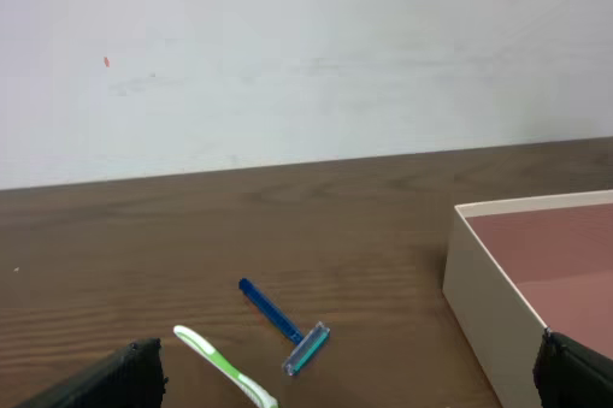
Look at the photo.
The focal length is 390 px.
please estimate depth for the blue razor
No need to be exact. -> ~302mm
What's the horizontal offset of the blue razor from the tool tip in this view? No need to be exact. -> Left: 26mm
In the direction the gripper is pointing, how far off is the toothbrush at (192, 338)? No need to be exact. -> ~161mm
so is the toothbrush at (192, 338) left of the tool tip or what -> Yes
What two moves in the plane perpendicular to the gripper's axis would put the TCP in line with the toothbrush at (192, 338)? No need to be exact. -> Left: 117mm; down: 147mm
